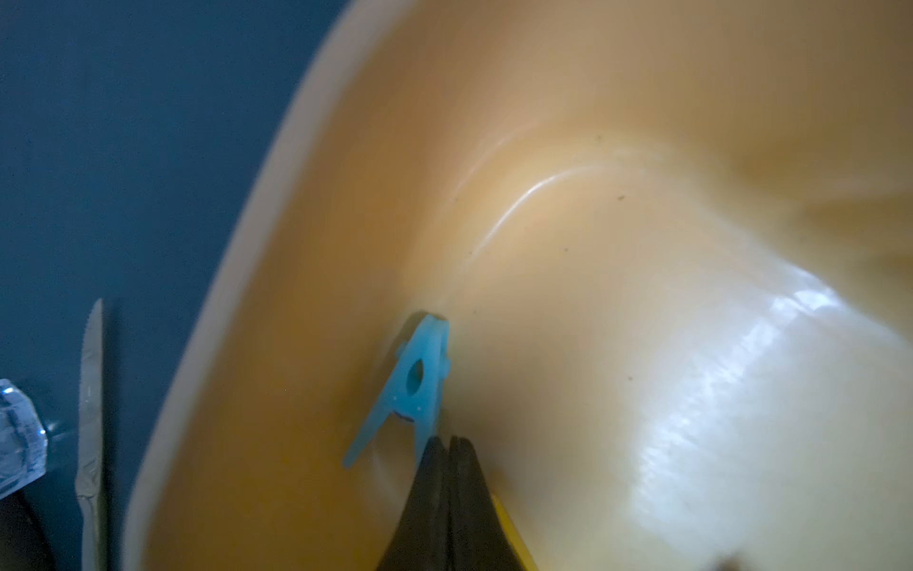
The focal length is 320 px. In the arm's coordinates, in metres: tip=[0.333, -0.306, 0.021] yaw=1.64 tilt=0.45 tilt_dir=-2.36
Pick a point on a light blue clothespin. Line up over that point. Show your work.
Light blue clothespin: pixel (410, 395)
Going straight down, the gripper lands at: (460, 445)
Error right in the picture ≈ -0.013 m
Error up in the picture ≈ 0.019 m
Picture right, in the arm's axes = (cos(yaw), sin(yaw)) = (cos(1.64), sin(1.64)) = (-0.069, 0.998)
Picture up, in the arm's axes = (-sin(yaw), cos(yaw)) = (-0.998, -0.069)
Move = error right × picture right + error up × picture up = -0.013 × (-0.069, 0.998) + 0.019 × (-0.998, -0.069) = (-0.018, -0.014) m
New position = tip + move = (0.333, -0.306) + (-0.018, -0.014) = (0.315, -0.320) m
Length of the move = √((-0.018)² + (-0.014)²) = 0.023 m
Lined up to begin with (within 0.02 m)? 0.023 ≥ 0.02, so no
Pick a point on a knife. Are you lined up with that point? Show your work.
Knife: pixel (90, 498)
Going straight down, the gripper lands at: (460, 445)
Error right in the picture ≈ -0.212 m
Error up in the picture ≈ -0.071 m
Picture right, in the arm's axes = (cos(yaw), sin(yaw)) = (cos(1.64), sin(1.64)) = (-0.069, 0.998)
Picture up, in the arm's axes = (-sin(yaw), cos(yaw)) = (-0.998, -0.069)
Move = error right × picture right + error up × picture up = -0.212 × (-0.069, 0.998) + (-0.071) × (-0.998, -0.069) = (0.085, -0.207) m
New position = tip + move = (0.333, -0.306) + (0.085, -0.207) = (0.418, -0.513) m
Length of the move = √(0.085² + (-0.207)²) = 0.224 m
Lined up (within 0.02 m)? 0.224 ≥ 0.02, so no
